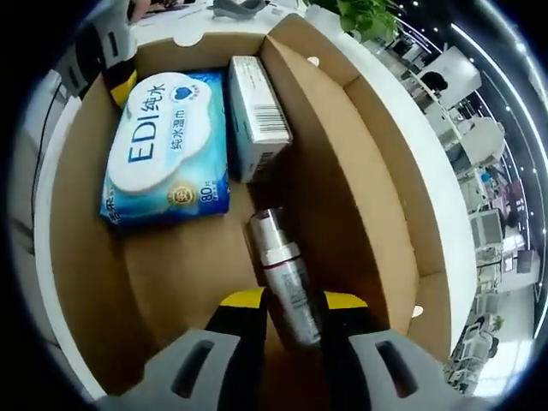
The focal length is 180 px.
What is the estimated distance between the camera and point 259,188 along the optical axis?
162 mm

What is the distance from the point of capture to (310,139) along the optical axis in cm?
10.1

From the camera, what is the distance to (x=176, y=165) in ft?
0.280

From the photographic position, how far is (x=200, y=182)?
0.097 m

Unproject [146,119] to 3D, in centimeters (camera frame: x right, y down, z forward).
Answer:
(-9.3, -5.9, 8.0)

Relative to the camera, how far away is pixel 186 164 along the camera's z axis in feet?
0.293

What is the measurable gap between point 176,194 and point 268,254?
72 mm

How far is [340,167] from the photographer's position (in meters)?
0.086

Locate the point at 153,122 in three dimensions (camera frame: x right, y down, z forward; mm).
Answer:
(-87, -56, 82)

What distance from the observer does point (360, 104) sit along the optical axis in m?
0.205

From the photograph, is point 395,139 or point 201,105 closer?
point 201,105

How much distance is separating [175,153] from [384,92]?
1.976 ft

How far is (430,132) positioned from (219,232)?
0.829m

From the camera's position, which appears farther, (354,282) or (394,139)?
(394,139)

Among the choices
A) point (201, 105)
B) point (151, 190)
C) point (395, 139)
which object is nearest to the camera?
point (151, 190)

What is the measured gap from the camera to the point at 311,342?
109mm

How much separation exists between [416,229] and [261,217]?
18.0 cm
